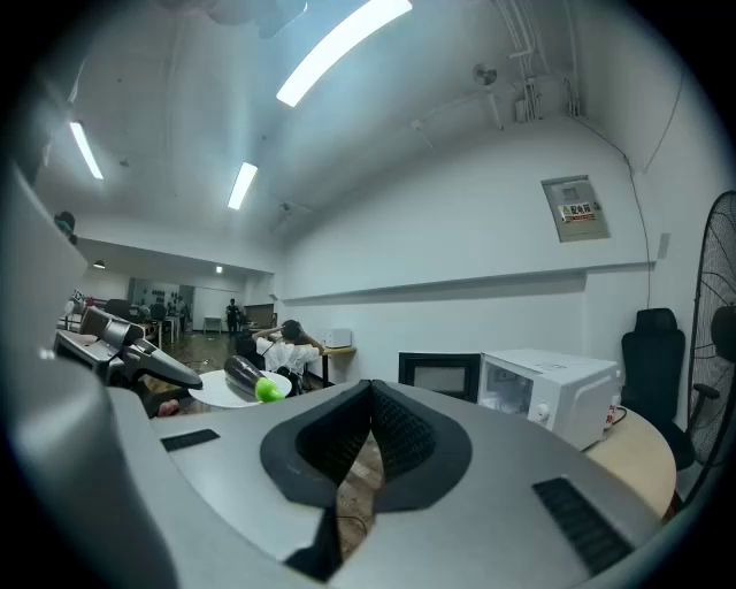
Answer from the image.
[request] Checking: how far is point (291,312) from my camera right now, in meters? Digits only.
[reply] 3.786
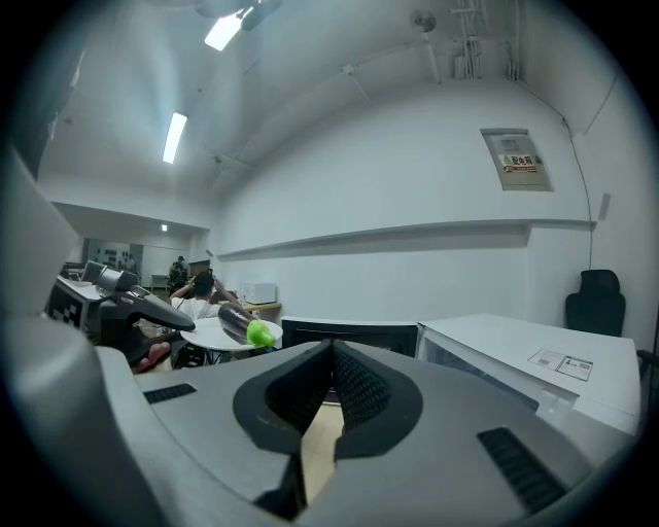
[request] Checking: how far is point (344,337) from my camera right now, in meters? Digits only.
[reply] 0.365
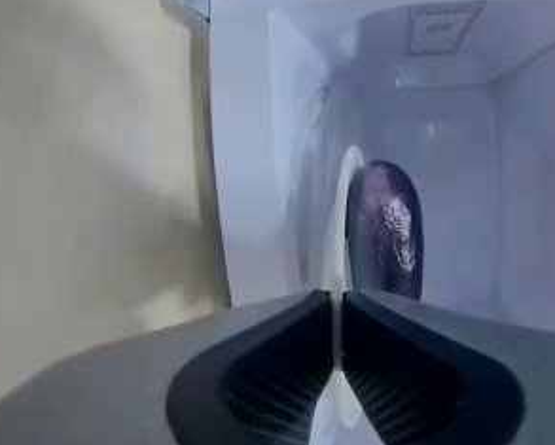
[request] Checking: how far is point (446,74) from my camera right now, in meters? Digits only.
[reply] 0.251
